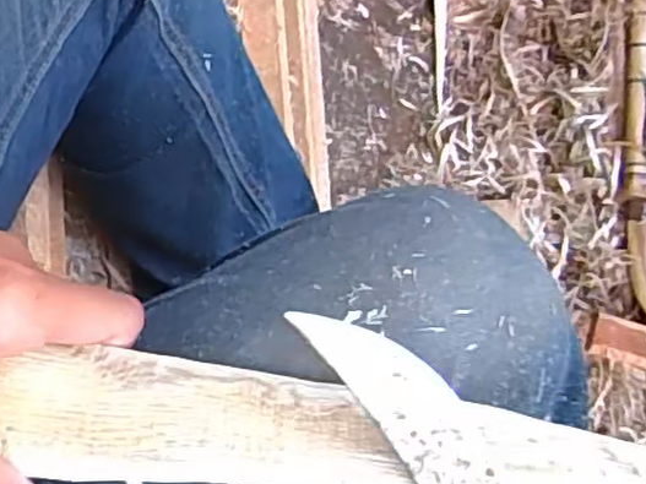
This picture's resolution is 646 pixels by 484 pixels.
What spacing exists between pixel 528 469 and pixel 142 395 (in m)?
0.121

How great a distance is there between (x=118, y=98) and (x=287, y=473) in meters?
0.274

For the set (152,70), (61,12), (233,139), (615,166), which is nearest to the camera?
(61,12)

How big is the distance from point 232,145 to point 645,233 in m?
0.568

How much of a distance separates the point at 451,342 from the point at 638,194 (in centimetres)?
70.8

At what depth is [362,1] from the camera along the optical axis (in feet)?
3.049

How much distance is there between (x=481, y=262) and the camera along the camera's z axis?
281mm

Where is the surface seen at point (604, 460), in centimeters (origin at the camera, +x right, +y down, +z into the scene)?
(8.7, 6.8, 25.4)

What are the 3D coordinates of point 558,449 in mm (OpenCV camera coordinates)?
(73, 64, 254)

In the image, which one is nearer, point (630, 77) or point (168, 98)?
point (168, 98)

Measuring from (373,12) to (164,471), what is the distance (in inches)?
30.61

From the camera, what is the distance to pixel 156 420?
24.6 cm

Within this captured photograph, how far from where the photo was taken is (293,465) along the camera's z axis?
24.5 centimetres

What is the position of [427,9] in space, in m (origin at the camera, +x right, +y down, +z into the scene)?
(0.127, -0.283, 0.971)

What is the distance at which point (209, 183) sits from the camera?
1.668 ft

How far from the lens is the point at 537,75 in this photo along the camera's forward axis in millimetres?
978

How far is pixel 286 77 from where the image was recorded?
2.403ft

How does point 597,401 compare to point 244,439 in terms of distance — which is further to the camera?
point 597,401

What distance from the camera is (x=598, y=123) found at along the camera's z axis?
37.10 inches

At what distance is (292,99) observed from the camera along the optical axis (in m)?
0.754

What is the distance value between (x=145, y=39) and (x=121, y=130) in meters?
0.062

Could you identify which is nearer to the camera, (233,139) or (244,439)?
(244,439)

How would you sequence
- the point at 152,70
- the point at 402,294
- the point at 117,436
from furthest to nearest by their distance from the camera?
the point at 152,70
the point at 402,294
the point at 117,436
